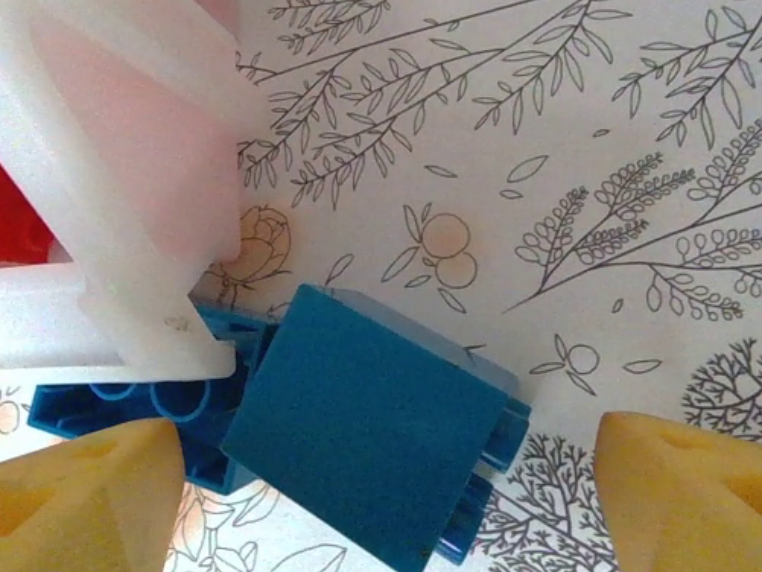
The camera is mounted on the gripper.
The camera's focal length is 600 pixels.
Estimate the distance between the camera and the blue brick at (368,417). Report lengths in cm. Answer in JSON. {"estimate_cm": 9.2}
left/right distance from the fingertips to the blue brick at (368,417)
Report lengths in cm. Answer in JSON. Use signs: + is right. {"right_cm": -0.3}
